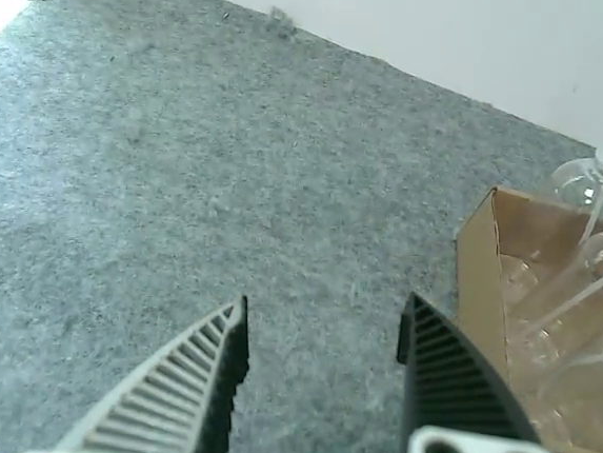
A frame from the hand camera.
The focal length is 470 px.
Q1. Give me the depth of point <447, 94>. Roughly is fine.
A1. 44 cm

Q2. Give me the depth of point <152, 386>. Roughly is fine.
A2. 9 cm

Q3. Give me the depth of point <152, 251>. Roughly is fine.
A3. 27 cm

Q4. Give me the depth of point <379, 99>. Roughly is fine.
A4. 41 cm

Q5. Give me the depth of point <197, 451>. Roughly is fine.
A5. 8 cm

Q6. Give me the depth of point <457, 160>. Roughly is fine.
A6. 37 cm

